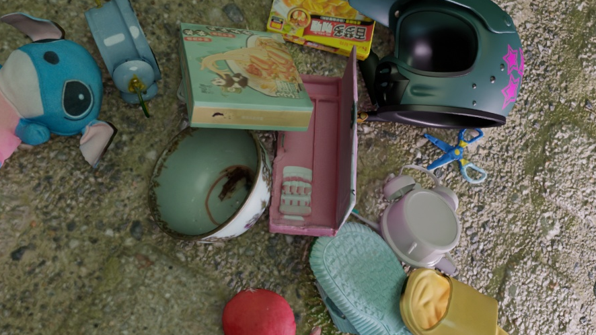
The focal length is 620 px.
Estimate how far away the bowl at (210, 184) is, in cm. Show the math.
Opposite edges: (149, 185), (271, 185)
True size parallel to the image plane ≈ 15.2 cm
Size in pixels = 271 - 149 = 122 px
Distance = focal length × true size / size in pixels = 620 × 15.2 / 122 = 77.2 cm
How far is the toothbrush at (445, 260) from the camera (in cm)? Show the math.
Opposite edges: (350, 214), (455, 265)
True size parallel to the image plane ≈ 17.0 cm
Size in pixels = √((455 - 350)² + (265 - 214)²) = 117 px
Distance = focal length × true size / size in pixels = 620 × 17.0 / 117 = 90.1 cm
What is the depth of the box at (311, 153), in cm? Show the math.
Opposite edges: (354, 49), (273, 232)
True size parallel to the image plane ≈ 25.6 cm
Size in pixels = √((354 - 273)² + (232 - 49)²) = 200 px
Distance = focal length × true size / size in pixels = 620 × 25.6 / 200 = 79.4 cm
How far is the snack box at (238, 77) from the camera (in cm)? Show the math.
Opposite edges: (179, 95), (309, 95)
True size parallel to the image plane ≈ 16.5 cm
Size in pixels = 309 - 179 = 130 px
Distance = focal length × true size / size in pixels = 620 × 16.5 / 130 = 78.7 cm
